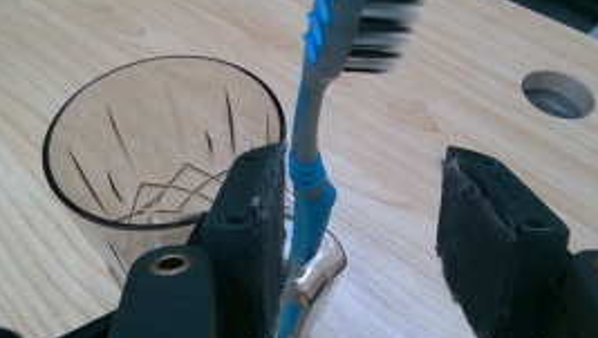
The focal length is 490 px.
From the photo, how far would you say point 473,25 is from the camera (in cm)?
37.7

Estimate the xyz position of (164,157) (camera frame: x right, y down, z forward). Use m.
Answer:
(-0.060, -0.005, 0.223)

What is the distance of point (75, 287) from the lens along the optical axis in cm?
23.4

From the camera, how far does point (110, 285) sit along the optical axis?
0.235m

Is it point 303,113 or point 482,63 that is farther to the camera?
point 482,63

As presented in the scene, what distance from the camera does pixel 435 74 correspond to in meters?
0.338

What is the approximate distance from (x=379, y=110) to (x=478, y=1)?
0.167 metres

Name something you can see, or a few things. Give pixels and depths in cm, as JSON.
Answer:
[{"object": "mug", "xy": [153, 142], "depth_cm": 21.2}, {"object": "toothbrush", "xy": [332, 36], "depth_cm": 9.4}]

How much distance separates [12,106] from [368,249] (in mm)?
239

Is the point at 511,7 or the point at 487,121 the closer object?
the point at 487,121

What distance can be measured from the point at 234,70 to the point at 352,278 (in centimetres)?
11.8

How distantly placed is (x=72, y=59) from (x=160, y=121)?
178 millimetres

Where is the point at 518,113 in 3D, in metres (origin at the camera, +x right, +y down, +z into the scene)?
(0.146, -0.037, 0.315)

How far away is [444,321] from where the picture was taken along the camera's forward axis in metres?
0.224

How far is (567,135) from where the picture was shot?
0.303 metres

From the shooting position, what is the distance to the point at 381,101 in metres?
0.319

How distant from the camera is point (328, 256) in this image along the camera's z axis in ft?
0.493
